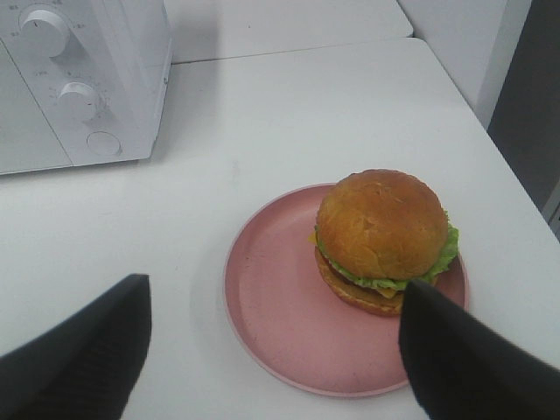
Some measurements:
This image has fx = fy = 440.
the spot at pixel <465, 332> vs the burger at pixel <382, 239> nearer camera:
The spot at pixel <465, 332>
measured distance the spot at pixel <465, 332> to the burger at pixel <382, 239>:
222 millimetres
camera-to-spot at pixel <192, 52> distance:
725 millimetres
